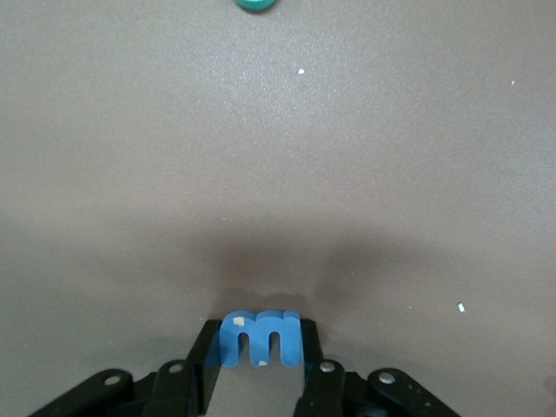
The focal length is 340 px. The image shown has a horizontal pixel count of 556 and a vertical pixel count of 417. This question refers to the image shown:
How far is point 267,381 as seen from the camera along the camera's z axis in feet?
0.51

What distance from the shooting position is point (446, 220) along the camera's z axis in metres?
0.14

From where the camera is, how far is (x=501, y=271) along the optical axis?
5.80 inches

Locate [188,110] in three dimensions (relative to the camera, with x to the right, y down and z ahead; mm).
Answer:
(-39, -42, 140)

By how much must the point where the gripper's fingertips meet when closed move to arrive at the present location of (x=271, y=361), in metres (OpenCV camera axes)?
(0.006, 0.007, -0.009)

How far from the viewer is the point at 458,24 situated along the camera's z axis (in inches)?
5.25

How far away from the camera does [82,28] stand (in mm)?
137

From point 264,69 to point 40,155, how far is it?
0.10 metres

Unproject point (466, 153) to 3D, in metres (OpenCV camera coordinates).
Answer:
(0.078, -0.025, 0.140)

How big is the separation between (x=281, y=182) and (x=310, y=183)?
0.041ft

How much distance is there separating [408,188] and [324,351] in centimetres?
8.2

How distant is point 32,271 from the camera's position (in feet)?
0.50

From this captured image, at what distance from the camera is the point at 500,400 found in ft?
0.51

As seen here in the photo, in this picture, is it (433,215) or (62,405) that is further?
(433,215)

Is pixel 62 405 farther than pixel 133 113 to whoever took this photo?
No

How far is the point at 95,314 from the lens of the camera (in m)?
0.15

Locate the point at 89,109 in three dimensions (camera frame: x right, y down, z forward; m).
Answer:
(-0.081, -0.043, 0.141)

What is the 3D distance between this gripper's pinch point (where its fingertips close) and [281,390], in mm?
25

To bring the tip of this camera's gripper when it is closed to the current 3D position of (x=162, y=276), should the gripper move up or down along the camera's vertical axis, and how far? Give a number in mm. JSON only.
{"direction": "up", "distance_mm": 33}

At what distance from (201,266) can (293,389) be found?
0.07 meters

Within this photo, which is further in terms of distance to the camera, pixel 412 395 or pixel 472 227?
pixel 472 227

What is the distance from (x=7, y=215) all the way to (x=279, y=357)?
137mm

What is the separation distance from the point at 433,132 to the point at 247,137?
0.08 metres

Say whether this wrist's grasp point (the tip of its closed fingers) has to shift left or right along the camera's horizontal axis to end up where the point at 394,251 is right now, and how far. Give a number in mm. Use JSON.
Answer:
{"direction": "right", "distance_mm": 60}

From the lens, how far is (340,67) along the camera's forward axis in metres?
0.14
